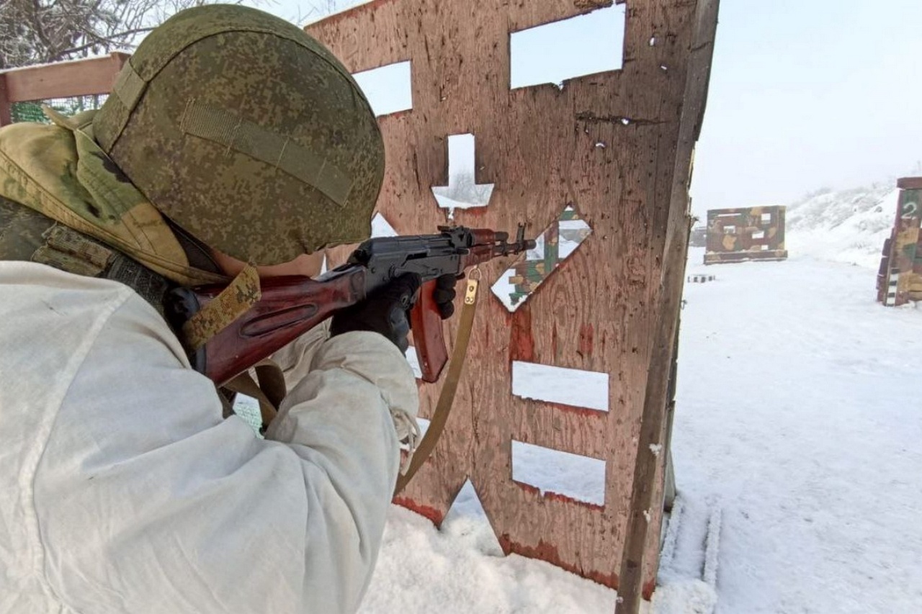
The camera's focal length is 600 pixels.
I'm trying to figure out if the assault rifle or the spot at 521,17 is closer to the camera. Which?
The assault rifle.
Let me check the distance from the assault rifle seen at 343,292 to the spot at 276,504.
About 52.5 centimeters.
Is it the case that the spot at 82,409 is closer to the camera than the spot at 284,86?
Yep.
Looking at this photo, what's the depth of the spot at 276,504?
About 77.1 centimeters.
